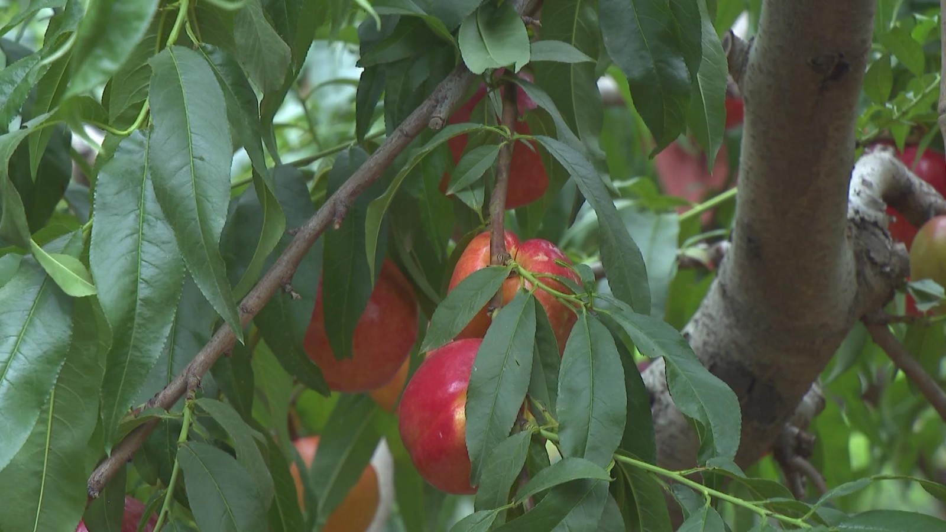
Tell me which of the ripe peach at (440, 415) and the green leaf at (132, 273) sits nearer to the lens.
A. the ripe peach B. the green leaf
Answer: B
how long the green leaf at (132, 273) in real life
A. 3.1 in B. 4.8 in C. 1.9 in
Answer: B
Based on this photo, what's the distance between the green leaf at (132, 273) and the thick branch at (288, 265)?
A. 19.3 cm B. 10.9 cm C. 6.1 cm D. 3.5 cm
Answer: B
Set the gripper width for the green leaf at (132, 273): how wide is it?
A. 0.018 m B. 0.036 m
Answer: B
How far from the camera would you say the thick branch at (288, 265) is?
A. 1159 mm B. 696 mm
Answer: B
